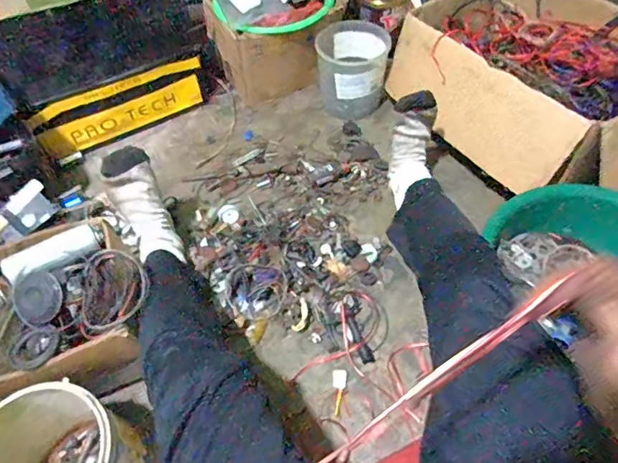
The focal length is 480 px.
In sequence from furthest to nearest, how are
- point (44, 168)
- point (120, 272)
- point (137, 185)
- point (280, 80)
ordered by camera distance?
1. point (280, 80)
2. point (44, 168)
3. point (137, 185)
4. point (120, 272)

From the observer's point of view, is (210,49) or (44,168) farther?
(210,49)

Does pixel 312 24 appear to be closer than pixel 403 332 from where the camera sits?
No

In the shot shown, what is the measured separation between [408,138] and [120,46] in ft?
2.150

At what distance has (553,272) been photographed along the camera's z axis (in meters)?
0.796

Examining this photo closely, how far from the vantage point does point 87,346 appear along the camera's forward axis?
0.641 meters

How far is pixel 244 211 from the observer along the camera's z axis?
0.991m

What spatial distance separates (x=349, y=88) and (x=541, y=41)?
393 mm

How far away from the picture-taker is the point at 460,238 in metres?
0.871

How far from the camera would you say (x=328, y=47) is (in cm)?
111.5

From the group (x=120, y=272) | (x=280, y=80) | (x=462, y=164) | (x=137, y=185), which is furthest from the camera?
(x=280, y=80)

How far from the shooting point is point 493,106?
931mm

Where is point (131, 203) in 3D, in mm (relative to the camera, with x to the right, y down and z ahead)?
(-310, -49, 827)

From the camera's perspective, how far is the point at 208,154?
105.3cm

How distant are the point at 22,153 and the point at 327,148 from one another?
60.6cm

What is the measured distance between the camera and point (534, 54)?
2.997 feet

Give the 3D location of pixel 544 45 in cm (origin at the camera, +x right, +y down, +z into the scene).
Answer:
(45.8, -36.2, 92.5)

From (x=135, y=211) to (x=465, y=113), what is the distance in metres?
0.676

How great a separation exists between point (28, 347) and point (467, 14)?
3.401 feet

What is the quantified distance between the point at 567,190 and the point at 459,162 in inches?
9.09

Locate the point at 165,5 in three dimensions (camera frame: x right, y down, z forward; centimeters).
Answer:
(-32.4, -50.9, 106.8)

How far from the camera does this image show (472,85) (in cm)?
95.1

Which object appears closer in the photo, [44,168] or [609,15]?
[44,168]
